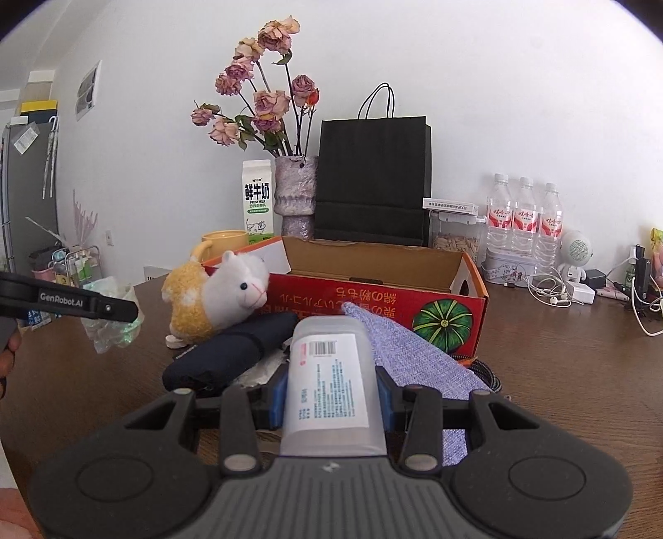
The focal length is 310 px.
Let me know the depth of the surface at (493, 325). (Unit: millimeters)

378 millimeters

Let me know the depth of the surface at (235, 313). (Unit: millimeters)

284 millimeters

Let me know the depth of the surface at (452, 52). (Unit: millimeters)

532 millimeters

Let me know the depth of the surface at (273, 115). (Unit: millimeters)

580 millimeters

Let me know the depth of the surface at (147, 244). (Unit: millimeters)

1207 millimeters

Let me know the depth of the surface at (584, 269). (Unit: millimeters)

554 millimeters

